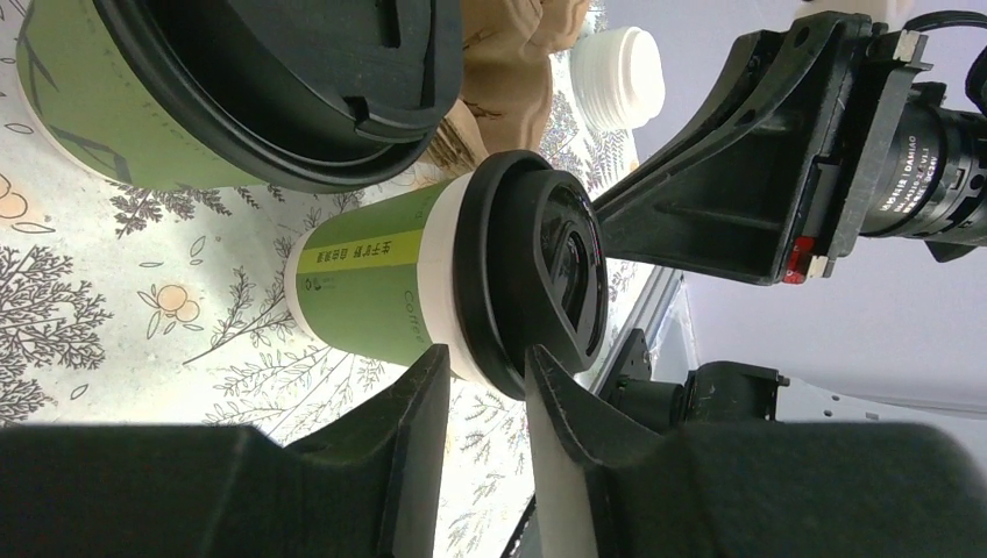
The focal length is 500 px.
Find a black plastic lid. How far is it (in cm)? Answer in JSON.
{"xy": [310, 86], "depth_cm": 9.2}
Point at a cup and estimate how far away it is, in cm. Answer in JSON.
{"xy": [461, 266], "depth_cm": 15.4}
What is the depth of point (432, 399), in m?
0.111
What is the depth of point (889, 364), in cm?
68.3
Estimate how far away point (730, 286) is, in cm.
73.5
